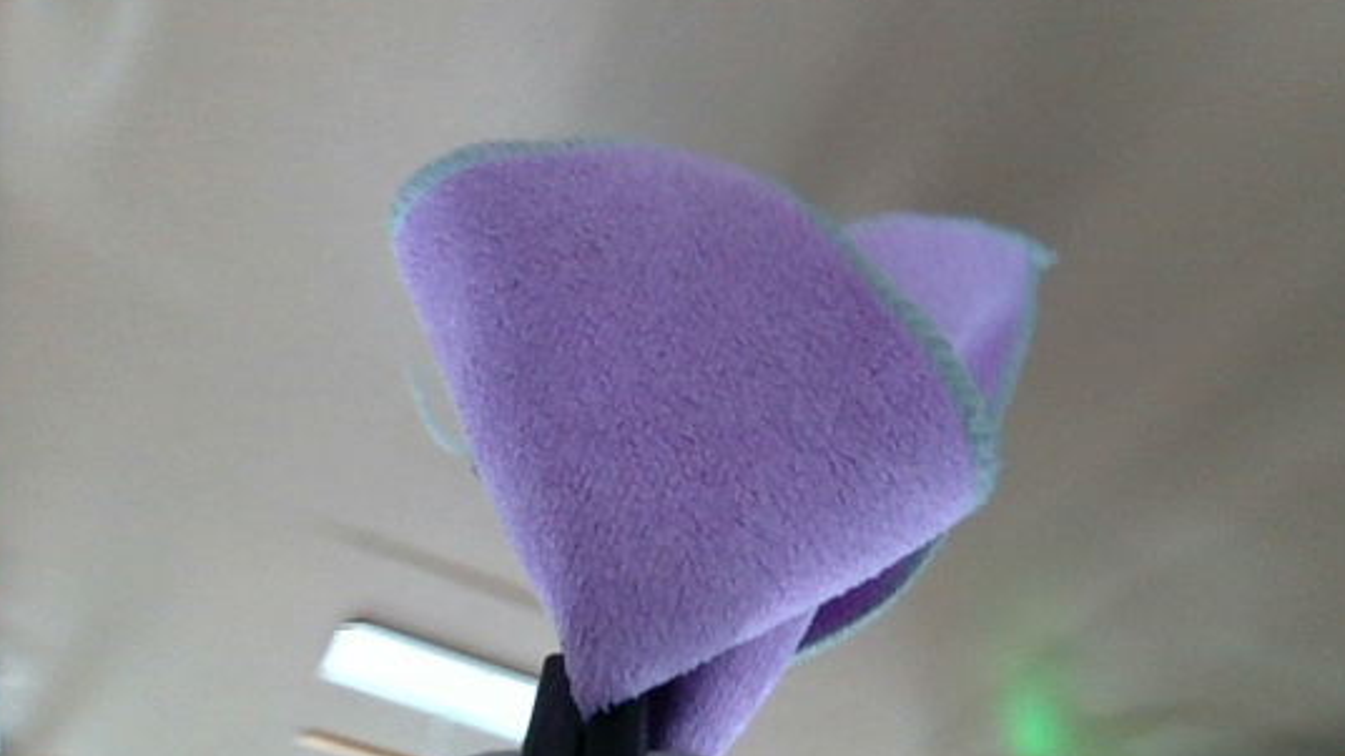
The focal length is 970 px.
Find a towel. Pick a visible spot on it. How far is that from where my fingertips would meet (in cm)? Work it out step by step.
Where the fingertips would meet: pixel (597, 701), depth: about 16.4 cm
Towel: pixel (731, 400), depth: about 14.9 cm
Ahead = object depth - fingertip depth = 14.9 - 16.4 = -1.5 cm
Right of the fingertips: about 2.2 cm
Down from the fingertips: about -5.2 cm
Total distance = sqrt(ahead^2 + right^2 + down^2) = sqrt((-1.5)^2 + 2.2^2 + (-5.2)^2) = 5.8 cm
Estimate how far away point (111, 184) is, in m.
0.539
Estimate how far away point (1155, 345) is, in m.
0.532
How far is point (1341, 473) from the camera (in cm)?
56.9
